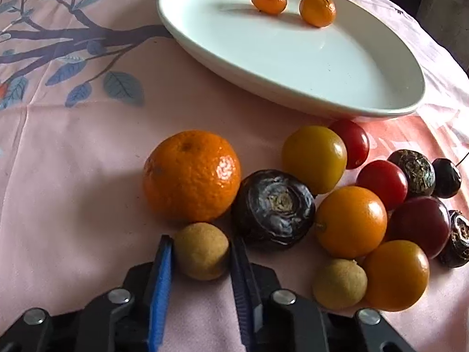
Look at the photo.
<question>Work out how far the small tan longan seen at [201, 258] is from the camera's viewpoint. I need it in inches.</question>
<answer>About 4.2 inches from the camera.</answer>
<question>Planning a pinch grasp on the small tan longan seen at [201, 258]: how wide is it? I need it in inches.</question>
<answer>About 0.9 inches.</answer>
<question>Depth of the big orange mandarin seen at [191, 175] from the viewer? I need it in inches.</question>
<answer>Approximately 4.4 inches.</answer>
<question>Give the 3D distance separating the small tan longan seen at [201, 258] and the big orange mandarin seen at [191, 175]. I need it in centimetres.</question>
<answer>Just about 3.3 centimetres.</answer>
